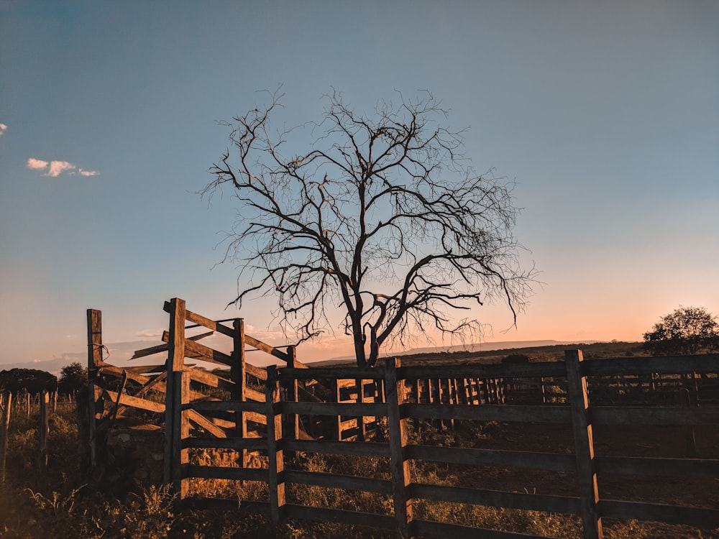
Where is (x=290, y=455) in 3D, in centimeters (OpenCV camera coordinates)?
(-157, 425, 1124)

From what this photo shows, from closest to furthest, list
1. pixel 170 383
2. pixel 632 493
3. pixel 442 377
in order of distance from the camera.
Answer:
pixel 442 377
pixel 170 383
pixel 632 493

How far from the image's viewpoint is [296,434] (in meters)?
11.7

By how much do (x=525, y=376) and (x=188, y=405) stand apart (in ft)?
18.7

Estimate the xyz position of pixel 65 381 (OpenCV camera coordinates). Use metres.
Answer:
(-22.00, 8.37, 36.84)

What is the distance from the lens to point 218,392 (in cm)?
1981

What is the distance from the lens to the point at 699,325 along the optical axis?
103ft

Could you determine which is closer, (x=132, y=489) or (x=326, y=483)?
(x=326, y=483)

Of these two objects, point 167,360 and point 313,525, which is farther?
point 167,360

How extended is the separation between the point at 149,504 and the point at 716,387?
2187 cm

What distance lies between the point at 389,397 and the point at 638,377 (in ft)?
61.9

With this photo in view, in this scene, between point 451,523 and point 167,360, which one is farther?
point 167,360

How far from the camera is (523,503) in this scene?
5.49 metres

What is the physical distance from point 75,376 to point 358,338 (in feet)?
103

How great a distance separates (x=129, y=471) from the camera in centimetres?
912

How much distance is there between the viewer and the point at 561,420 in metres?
5.31

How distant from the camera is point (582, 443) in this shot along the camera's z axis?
514 cm

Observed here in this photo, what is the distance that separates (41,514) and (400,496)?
5.48 m

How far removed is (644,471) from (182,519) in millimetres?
6373

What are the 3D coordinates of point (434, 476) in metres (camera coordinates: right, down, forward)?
(1.50, 4.14, 9.81)

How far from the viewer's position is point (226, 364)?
1065 cm

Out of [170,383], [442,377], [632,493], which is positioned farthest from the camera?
[632,493]

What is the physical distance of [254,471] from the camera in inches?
296
